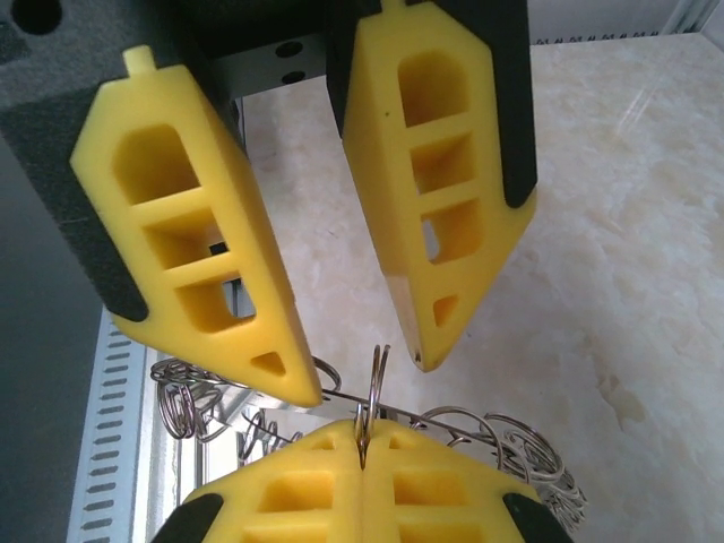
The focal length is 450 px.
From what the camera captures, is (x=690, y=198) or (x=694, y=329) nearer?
(x=694, y=329)

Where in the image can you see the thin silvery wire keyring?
[509, 434]

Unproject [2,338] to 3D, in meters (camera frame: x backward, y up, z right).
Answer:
(-0.360, -0.051, -0.294)

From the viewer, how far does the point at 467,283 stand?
8.3 centimetres

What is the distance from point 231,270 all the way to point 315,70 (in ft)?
0.22

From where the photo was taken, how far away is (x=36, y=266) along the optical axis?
400 mm

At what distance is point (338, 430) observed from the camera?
0.277ft

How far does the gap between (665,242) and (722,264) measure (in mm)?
53

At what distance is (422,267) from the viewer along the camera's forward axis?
0.263ft

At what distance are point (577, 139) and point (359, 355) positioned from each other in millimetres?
385

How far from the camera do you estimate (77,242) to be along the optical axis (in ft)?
0.22

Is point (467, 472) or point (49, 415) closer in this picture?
point (467, 472)

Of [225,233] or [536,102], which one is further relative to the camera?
[536,102]

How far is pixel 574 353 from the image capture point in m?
0.37

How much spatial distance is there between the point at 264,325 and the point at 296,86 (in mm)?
561

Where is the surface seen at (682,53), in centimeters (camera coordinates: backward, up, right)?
(-65.2, 33.0, 47.4)

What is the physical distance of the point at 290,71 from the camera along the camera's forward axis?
0.364ft

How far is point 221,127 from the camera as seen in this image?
7.9cm
